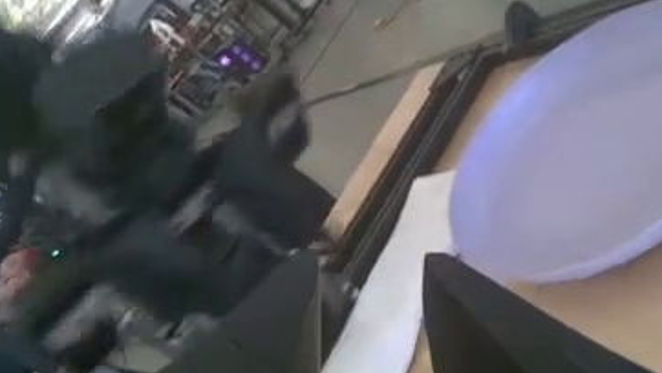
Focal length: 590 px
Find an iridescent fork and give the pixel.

I can't spot any iridescent fork.

